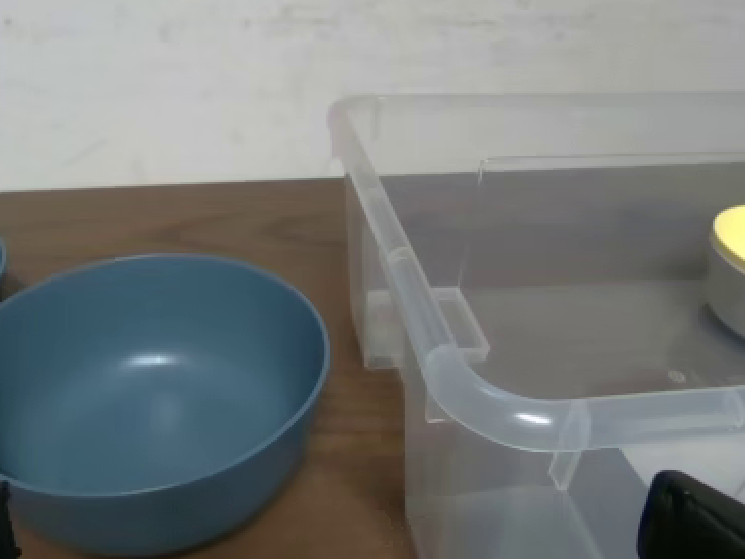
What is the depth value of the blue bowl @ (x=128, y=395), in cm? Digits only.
34.5

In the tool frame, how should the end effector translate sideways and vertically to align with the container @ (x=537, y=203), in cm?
right: 13.7, down: 6.4

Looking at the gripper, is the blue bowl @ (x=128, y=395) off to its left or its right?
left

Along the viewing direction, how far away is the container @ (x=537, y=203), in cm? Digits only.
40.4

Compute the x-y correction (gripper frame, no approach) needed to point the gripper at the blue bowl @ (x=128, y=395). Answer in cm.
left: 9.7, down: 13.4

